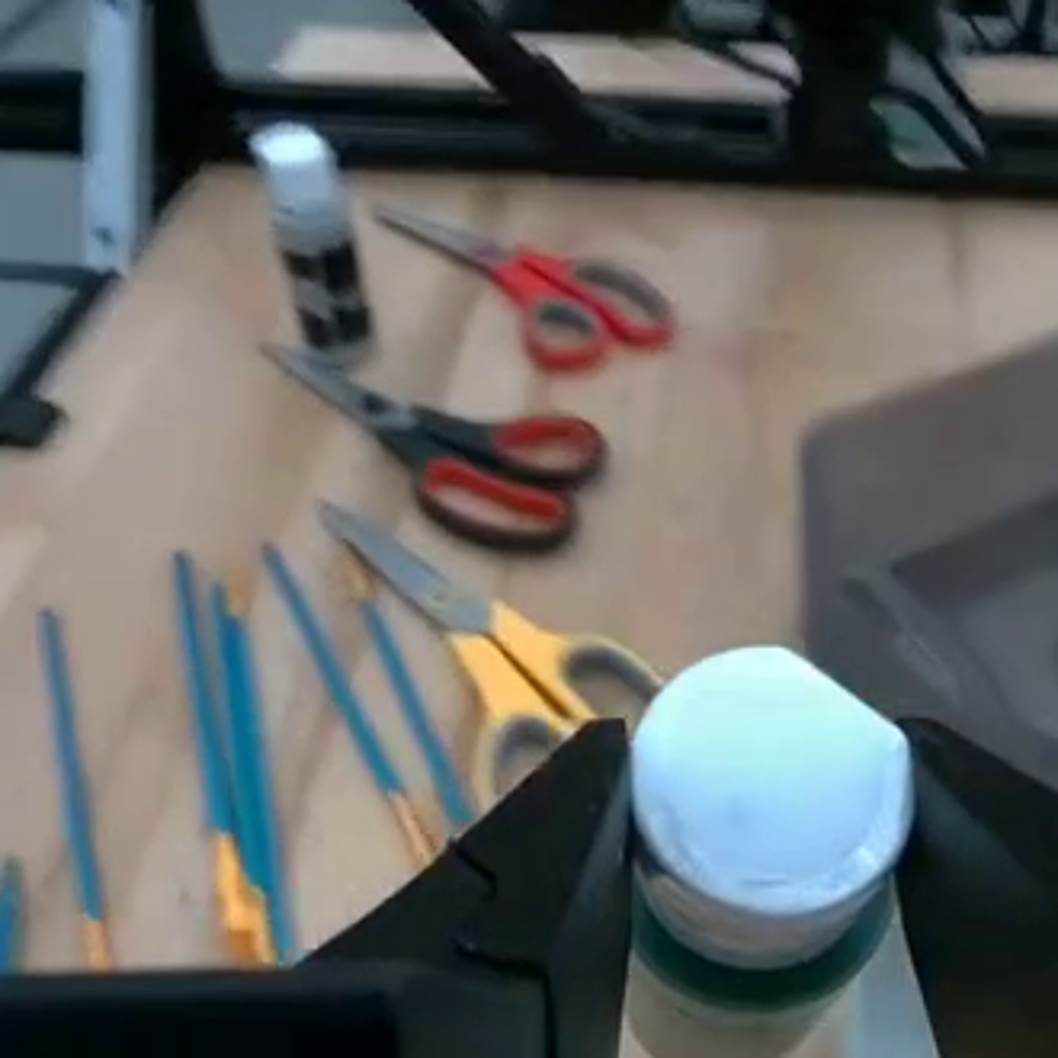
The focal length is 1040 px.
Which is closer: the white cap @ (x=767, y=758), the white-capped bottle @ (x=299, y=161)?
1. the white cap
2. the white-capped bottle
1
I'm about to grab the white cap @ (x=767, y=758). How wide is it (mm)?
26 mm
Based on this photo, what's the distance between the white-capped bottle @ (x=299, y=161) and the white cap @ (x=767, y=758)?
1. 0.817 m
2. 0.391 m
2
